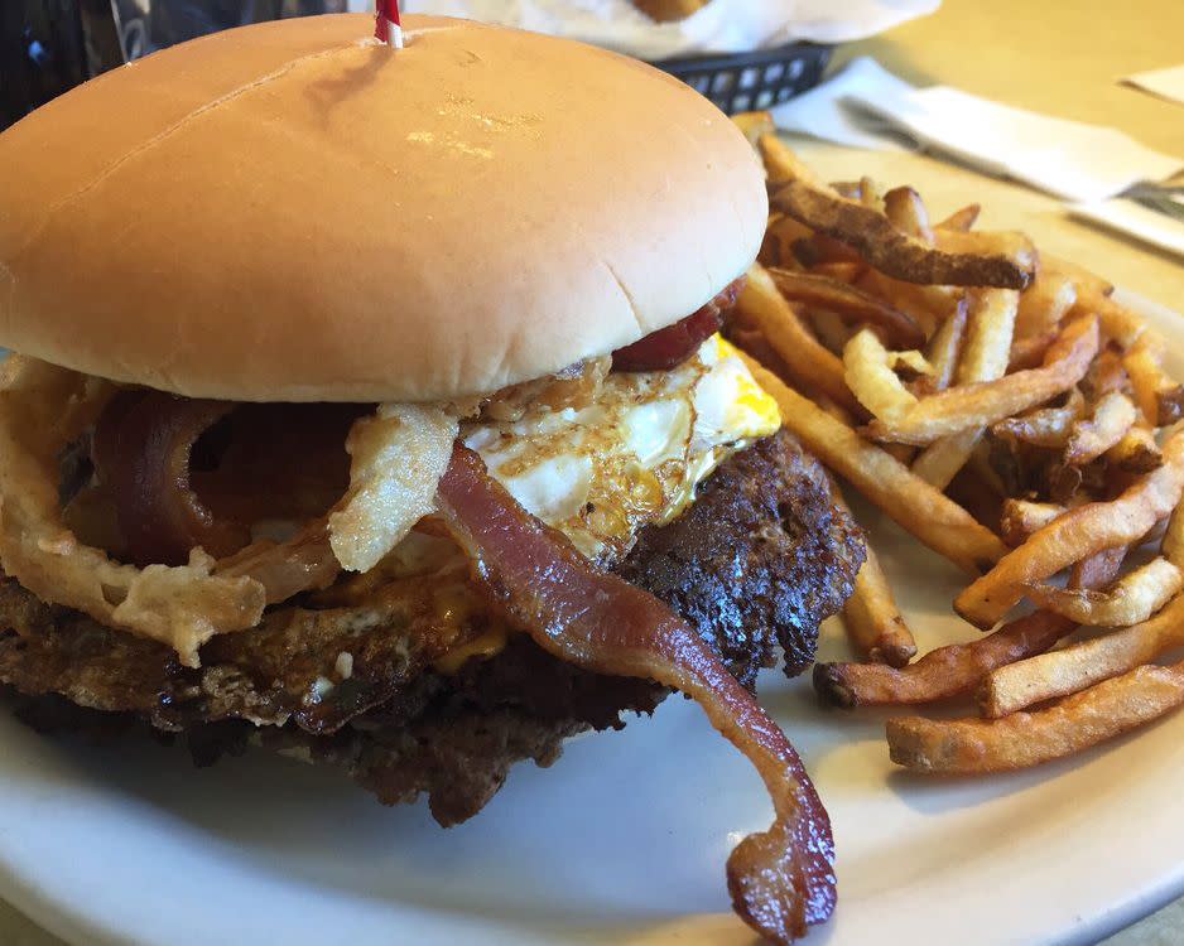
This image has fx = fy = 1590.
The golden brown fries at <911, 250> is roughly 0.9 cm across.
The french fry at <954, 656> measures 0.9 cm across.
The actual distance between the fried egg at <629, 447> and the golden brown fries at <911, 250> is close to 9.3 cm.
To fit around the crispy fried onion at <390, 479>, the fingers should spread 1.6 cm.
